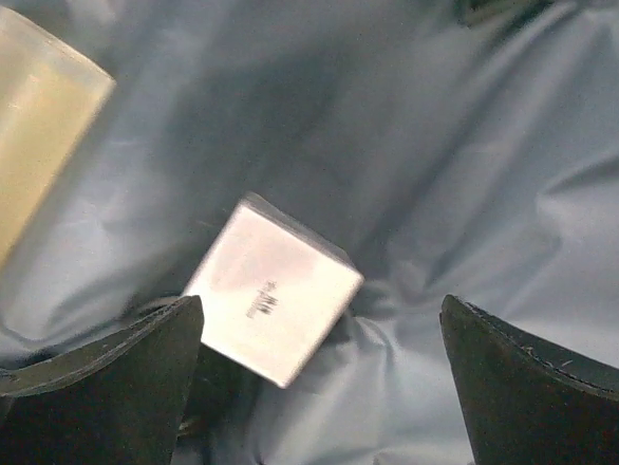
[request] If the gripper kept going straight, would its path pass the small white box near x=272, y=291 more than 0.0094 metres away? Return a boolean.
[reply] true
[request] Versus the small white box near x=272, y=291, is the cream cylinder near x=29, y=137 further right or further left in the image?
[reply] left
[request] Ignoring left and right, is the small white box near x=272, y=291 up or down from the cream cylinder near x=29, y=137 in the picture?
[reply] down
